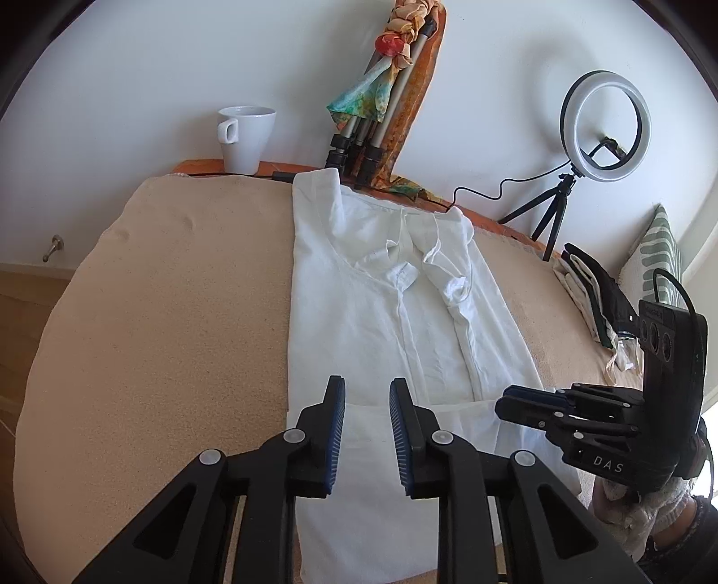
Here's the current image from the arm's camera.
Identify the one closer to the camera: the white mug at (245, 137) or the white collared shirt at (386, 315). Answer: The white collared shirt, by the look of it.
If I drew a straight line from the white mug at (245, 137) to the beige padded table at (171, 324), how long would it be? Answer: About 0.262 m apart.
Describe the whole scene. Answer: A white garment is spread on a beige padded surface against a pale wall, with the jaws of a black gripper in the foreground. Along the back are a white mug, a folded tripod with colourful fabric tied around it, and a ring light on a small stand. On the right, a gloved hand holds another black gripper near a pile of dark and light fabric and a leaf-patterned cushion.
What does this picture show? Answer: A white garment lies on a beige padded surface in front of a black gripper, with a second gripper held by a gloved hand at the right.
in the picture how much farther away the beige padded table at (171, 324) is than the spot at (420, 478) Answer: Looks like 0.101 m.
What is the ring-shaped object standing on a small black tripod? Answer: A ring light
